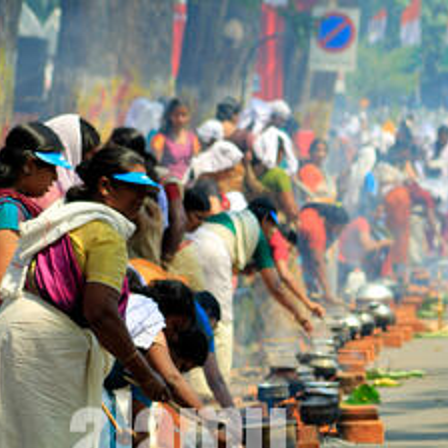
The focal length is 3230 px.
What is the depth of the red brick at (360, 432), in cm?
2070.3
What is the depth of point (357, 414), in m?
20.892
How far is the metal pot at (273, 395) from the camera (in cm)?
1986.7
